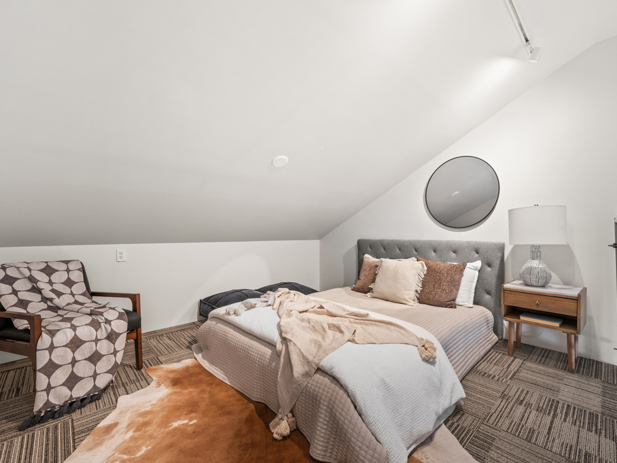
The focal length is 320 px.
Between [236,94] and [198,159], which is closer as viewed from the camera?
[236,94]

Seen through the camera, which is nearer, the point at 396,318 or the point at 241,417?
the point at 241,417

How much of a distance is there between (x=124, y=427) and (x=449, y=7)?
302cm

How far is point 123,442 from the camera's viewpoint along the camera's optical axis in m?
1.68

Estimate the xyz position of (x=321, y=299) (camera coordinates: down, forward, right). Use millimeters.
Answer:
(613, 2865, 125)

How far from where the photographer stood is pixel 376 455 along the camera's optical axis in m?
1.31

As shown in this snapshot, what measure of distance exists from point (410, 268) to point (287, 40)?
217 cm

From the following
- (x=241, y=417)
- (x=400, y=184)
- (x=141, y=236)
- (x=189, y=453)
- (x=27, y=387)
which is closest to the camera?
(x=189, y=453)

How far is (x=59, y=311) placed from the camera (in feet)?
7.98

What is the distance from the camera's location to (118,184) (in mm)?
2356

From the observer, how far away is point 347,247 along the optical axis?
4461mm

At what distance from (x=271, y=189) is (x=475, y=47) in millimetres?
1967

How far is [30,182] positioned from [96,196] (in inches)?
14.7

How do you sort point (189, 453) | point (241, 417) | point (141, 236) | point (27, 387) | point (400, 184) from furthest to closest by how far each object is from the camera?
point (400, 184), point (141, 236), point (27, 387), point (241, 417), point (189, 453)

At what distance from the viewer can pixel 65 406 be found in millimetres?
1979

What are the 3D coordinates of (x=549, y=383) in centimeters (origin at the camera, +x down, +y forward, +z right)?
(107, 217, 170)

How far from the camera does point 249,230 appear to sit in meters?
3.82

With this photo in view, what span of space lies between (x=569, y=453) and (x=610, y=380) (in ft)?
3.59

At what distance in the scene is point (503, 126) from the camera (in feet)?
9.77

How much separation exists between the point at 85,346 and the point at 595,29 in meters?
4.29

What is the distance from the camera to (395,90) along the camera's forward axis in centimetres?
234

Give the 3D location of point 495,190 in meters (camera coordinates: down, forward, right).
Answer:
(-0.40, 3.02, 1.83)

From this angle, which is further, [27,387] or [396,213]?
[396,213]
